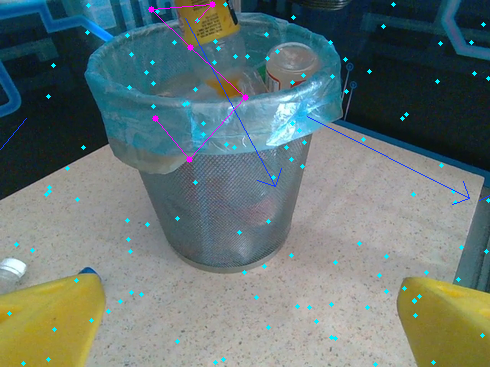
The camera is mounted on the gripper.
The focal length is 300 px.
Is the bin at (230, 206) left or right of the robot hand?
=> Left.
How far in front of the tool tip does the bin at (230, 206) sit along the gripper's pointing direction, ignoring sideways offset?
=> About 8.5in.
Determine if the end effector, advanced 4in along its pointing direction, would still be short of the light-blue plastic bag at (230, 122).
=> Yes.
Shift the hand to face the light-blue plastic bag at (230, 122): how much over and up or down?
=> Left 0.6in / up 0.3in.
